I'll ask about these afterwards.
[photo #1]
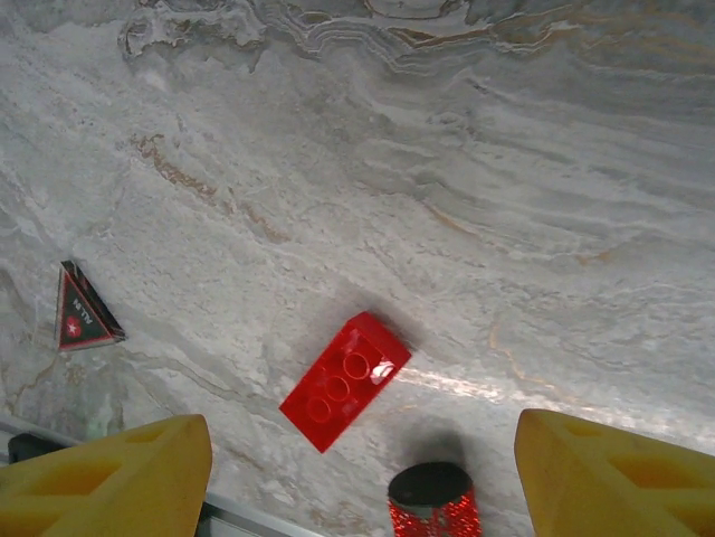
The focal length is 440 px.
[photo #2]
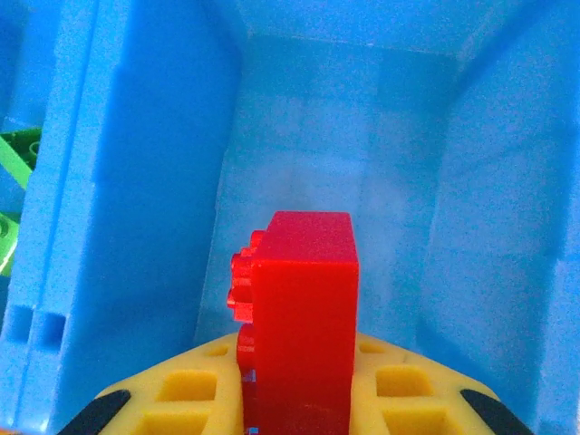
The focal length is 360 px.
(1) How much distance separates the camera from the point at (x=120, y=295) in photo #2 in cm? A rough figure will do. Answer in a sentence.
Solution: It's roughly 13 cm from the lens.
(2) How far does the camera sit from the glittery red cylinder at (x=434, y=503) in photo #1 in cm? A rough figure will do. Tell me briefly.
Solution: Looks like 18 cm.
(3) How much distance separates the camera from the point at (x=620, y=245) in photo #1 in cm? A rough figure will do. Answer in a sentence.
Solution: It's roughly 17 cm from the lens.
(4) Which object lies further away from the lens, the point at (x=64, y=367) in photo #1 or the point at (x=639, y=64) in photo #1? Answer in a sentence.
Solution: The more distant is the point at (x=64, y=367) in photo #1.
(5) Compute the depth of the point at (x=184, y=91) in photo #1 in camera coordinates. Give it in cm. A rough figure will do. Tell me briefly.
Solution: 24 cm from the camera.
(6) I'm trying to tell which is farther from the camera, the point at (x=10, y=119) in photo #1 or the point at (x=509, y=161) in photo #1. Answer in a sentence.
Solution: The point at (x=10, y=119) in photo #1, it's more distant.
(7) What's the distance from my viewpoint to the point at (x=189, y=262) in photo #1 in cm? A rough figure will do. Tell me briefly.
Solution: Roughly 26 cm from the viewpoint.
